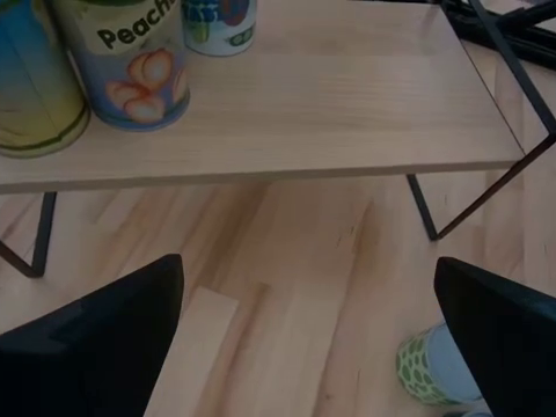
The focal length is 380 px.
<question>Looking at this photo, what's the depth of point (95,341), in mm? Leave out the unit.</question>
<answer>62</answer>
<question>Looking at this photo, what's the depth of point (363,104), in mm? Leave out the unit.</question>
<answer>293</answer>
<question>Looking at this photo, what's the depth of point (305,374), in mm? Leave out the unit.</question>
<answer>326</answer>
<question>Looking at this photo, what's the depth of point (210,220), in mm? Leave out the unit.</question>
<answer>390</answer>
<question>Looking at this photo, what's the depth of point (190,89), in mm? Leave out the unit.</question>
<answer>278</answer>
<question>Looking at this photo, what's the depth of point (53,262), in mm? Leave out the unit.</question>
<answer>349</answer>
